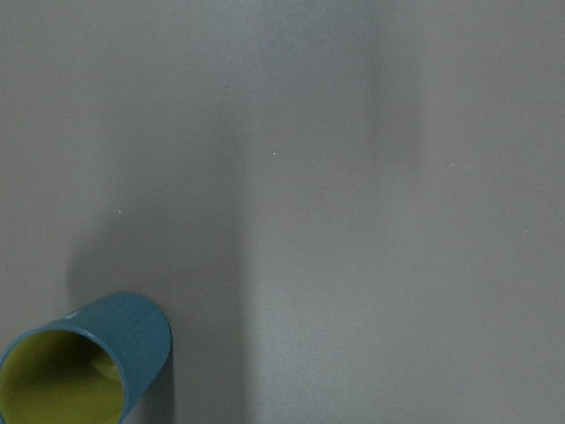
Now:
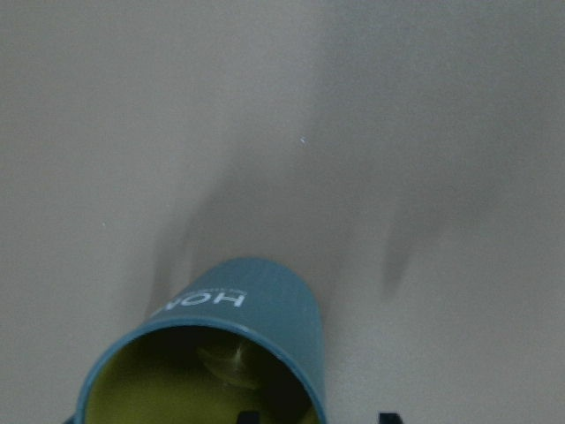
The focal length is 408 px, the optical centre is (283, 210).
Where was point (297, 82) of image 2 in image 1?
[105, 179]
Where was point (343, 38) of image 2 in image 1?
[124, 145]
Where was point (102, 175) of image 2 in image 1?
[4, 272]
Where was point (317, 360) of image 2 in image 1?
[129, 336]
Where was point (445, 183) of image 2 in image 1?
[212, 211]
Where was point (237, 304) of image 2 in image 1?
[68, 317]
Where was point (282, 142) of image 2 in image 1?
[109, 217]
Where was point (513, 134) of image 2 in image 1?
[239, 170]
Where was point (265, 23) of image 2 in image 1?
[76, 150]
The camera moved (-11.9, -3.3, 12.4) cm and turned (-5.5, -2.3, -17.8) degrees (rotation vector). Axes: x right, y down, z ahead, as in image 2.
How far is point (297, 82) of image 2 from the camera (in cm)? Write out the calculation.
Same point in image 1: (105, 179)
Lens distortion: small
With the camera's turn undone = (105, 179) rotated by (5.5, 2.3, 17.8) degrees = (145, 90)
Parallax in x = 145 − 297 = -152 px
Pixels from centre = 145 − 283 = -138 px
Depth = (focal length × move right − pixels from centre × move ahead) ÷ parallax = (408 × (-11.9) − (-138) × 12.4) ÷ (-152) = (-4855.2 − (-1711.2)) ÷ (-152) = -3144 ÷ (-152) = 20.7 cm
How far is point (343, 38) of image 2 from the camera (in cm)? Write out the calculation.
Same point in image 1: (124, 145)
Lens distortion: small
With the camera's turn undone = (124, 145) rotated by (5.5, 2.3, 17.8) degrees = (172, 62)
Parallax in x = 172 − 343 = -171 px
Pixels from centre = 172 − 283 = -111 px
Depth = (focal length × move right − pixels from centre × move ahead) ÷ parallax = (408 × (-11.9) − (-111) × 12.4) ÷ (-171) = (-4855.2 − (-1376.4)) ÷ (-171) = -3478.8 ÷ (-171) = 20.3 cm
